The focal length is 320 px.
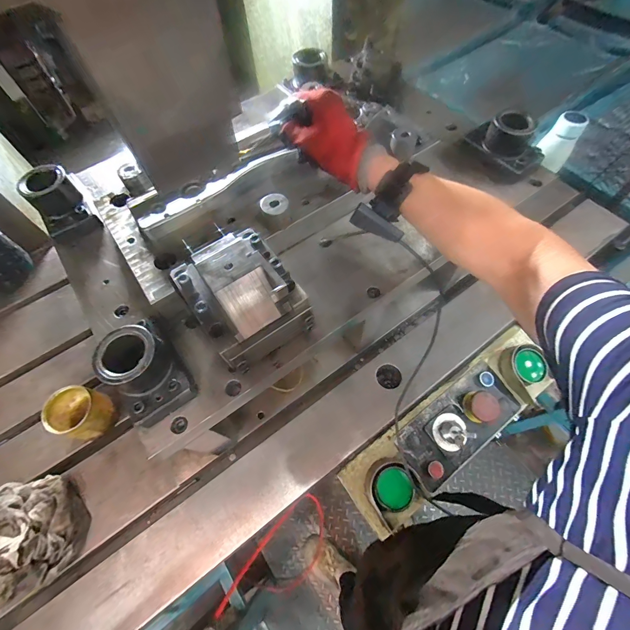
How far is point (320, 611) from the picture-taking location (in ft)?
3.492

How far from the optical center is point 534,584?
21.8 centimetres

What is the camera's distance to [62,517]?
0.530 m

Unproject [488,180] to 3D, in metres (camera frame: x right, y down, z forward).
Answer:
(0.320, -0.247, 0.594)

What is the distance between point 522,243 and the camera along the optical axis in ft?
1.059

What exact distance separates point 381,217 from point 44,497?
0.691m

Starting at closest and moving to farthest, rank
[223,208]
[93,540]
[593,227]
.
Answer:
1. [223,208]
2. [93,540]
3. [593,227]

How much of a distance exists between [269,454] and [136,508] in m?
0.247

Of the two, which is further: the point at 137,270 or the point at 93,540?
the point at 93,540

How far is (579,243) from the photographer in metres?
0.854

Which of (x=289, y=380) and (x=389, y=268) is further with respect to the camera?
(x=289, y=380)

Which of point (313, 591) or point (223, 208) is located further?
point (313, 591)

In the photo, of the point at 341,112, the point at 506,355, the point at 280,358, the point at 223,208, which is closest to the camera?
the point at 341,112

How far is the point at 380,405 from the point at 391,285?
252 mm

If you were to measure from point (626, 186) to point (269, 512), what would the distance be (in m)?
2.011

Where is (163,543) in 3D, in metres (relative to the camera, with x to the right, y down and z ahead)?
(-0.252, 0.380, 0.535)

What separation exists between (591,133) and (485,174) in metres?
1.469

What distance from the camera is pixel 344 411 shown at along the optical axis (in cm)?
63.2

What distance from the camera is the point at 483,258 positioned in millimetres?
353

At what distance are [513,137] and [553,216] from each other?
0.525m

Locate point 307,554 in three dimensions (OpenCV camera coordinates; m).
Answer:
(-0.025, 0.845, 1.137)

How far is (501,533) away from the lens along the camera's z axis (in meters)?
0.262

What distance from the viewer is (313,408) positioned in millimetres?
634
